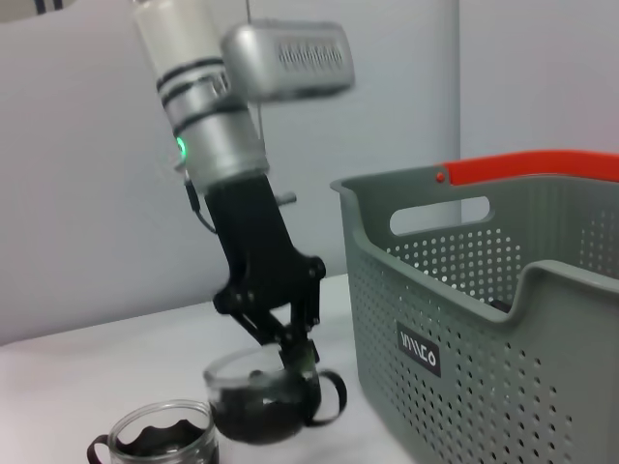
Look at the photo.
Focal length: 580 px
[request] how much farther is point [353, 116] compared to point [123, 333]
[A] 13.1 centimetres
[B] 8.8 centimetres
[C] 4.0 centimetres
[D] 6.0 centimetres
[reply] [A] 13.1 centimetres
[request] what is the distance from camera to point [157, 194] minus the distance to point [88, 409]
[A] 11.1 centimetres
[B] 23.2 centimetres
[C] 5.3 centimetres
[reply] [B] 23.2 centimetres
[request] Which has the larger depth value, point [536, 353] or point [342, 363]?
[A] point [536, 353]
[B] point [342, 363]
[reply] [B] point [342, 363]
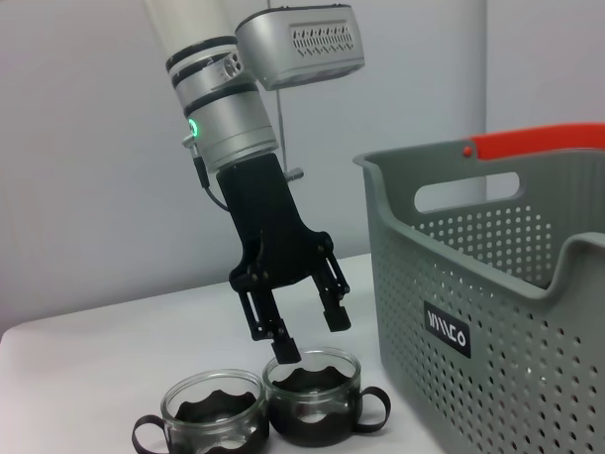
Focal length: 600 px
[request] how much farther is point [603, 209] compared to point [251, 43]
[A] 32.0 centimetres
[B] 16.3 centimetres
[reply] [B] 16.3 centimetres
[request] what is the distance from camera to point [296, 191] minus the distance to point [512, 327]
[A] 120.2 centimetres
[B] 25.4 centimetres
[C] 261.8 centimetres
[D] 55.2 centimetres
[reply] [D] 55.2 centimetres
